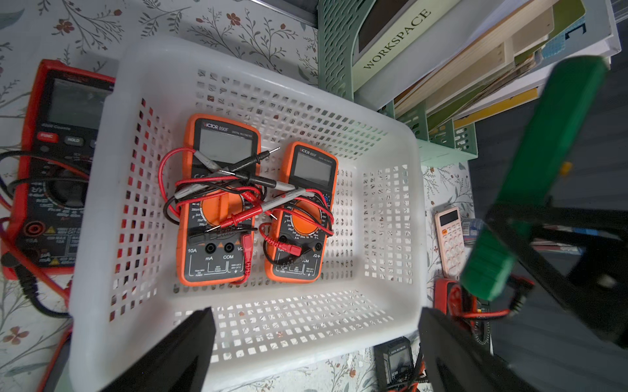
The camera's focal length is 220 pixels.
Guess how far pixel (x=434, y=180) is from the lens. Answer in centimeters. -> I'd say 51.4 cm.
Next: pixel (x=471, y=109) or pixel (x=60, y=254), which is closer to the camera? -> Pixel (x=60, y=254), it seems.
Distance of pixel (x=229, y=66) from the lens? Answer in centimeters. -> About 20.5 cm from the camera.
So how far away from us is pixel (x=123, y=345) in this picture? Answer in centimeters. -> About 16.0 cm from the camera.
Depth estimate for pixel (x=504, y=322), please. Answer in centimeters. -> Maybe 58.6 cm.
does pixel (x=362, y=277) sit further than 50 cm away from the lens
True or false? -> false
how far is it pixel (x=362, y=277) to pixel (x=229, y=66)
Answer in centimeters. -> 32.7 cm
